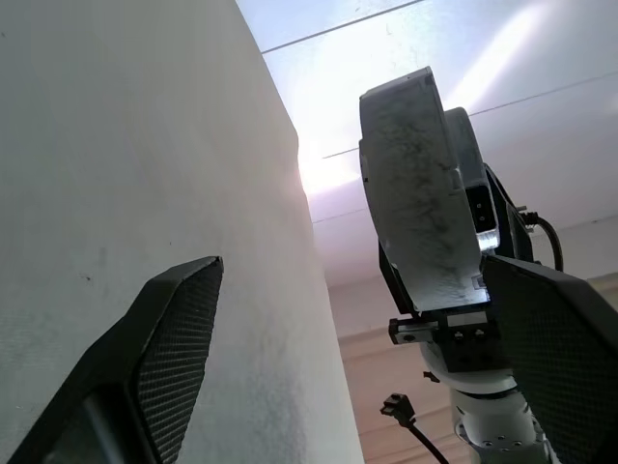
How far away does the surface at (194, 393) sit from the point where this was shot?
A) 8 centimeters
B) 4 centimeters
A
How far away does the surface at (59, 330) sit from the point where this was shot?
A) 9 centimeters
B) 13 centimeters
B
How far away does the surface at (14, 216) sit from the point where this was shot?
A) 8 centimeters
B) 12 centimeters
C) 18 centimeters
B
